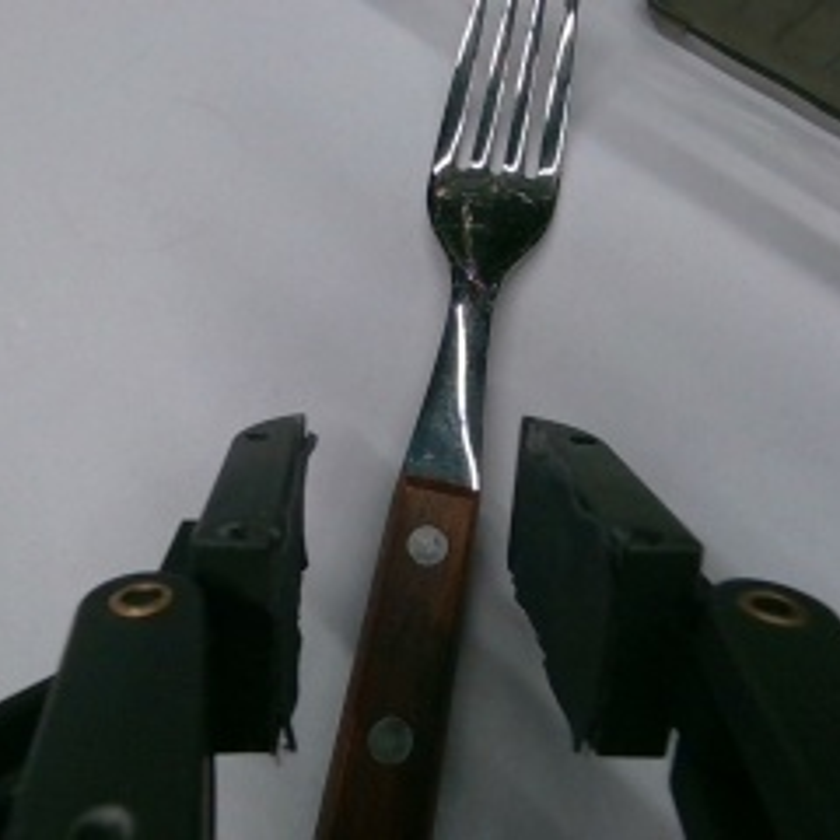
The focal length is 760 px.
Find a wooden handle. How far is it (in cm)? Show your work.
Position in the image: (379, 799)
Endpoints: (358, 656), (454, 676)
Size in the image = √((454 - 358)² + (676 - 656)²) = 98 px
True size ≈ 1.3 cm
Depth = focal length × true size / size in the image = 760 × 1.3 / 98 = 10.1 cm
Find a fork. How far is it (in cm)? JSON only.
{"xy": [491, 176], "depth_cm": 14.3}
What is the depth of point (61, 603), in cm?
11.7
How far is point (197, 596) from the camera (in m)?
0.066
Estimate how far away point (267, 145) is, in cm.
15.1
